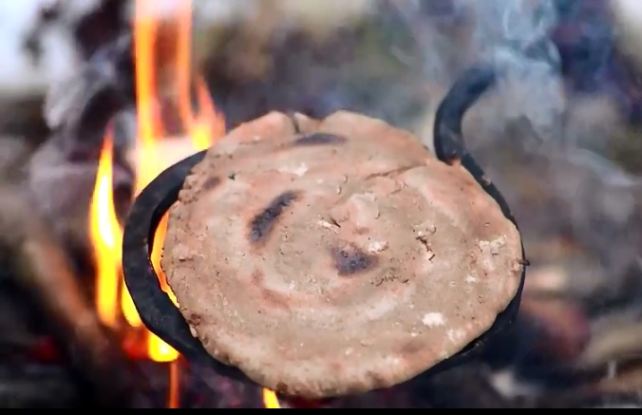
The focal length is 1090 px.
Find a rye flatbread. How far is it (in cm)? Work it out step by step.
Pixel: (336, 254)
Endpoints: (165, 239), (519, 273)
Apparent span = sqrt((519 - 165)^2 + (273 - 239)^2) = 356 px
Actual span ≈ 17.5 cm
Depth = focal length * actual span / apparent span = 1090 * 17.5 / 356 = 53.6 cm
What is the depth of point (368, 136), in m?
0.610
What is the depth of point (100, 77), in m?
0.704
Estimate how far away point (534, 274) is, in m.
0.619
